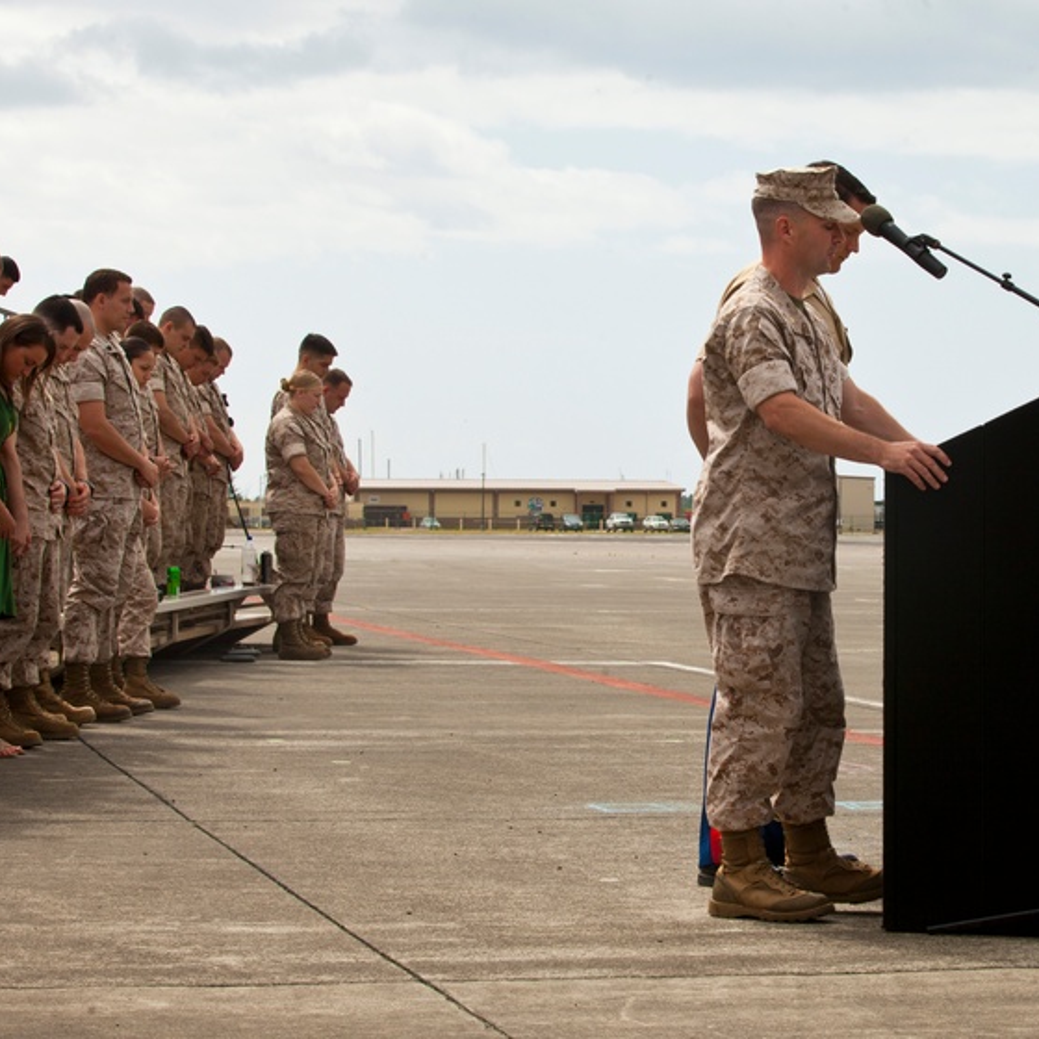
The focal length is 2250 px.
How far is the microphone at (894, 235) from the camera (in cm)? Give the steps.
Opposite edges: (860, 212), (947, 271)
Real size across the view ≈ 27.9 cm
Size in pixels = √((947 - 860)² + (271 - 212)²) = 105 px
Distance = focal length · real size / size in pixels = 2250 · 27.9 / 105 = 597.9 cm
